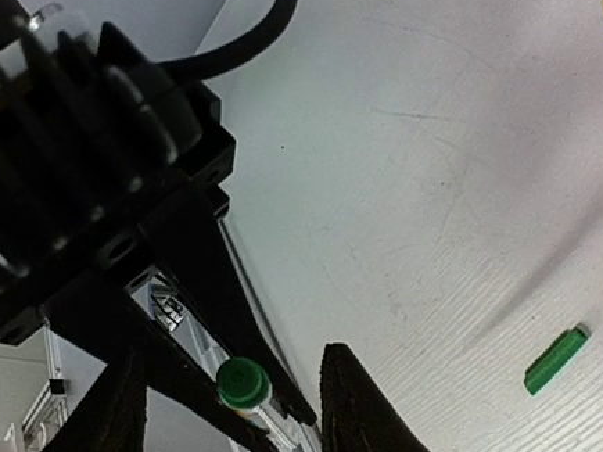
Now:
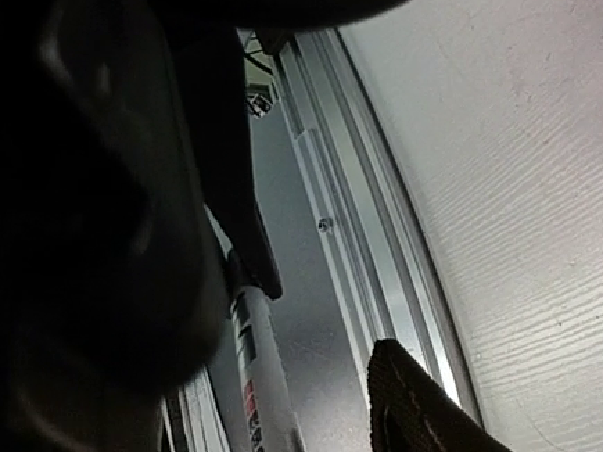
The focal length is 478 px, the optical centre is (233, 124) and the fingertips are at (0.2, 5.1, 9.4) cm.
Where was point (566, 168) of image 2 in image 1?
[440, 372]
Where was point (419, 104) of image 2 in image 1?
[311, 326]
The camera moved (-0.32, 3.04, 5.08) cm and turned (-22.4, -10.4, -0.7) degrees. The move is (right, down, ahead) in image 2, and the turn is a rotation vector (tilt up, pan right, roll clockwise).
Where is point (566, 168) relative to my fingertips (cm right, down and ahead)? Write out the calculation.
In image 1: (440, 372)
Lens distortion: too large to triangulate
Estimated depth ≈ 21.1 cm
Right of the camera ≈ 17.7 cm
Down from the camera ≈ 2.3 cm
From the fingertips = (right, down, depth) - fingertips = (17.7, 2.3, 21.1) - (0.2, 5.1, 9.4) = (17.5, -2.8, 11.7) cm
Is that point where the fingertips would close? no
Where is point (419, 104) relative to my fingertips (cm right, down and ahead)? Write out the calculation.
In image 1: (311, 326)
Lens distortion: too large to triangulate
Estimated depth ≈ 31.5 cm
Right of the camera ≈ 12.9 cm
Down from the camera ≈ -1.4 cm
From the fingertips = (right, down, depth) - fingertips = (12.9, -1.4, 31.5) - (0.2, 5.1, 9.4) = (12.7, -6.5, 22.1) cm
Is that point where the fingertips would close? no
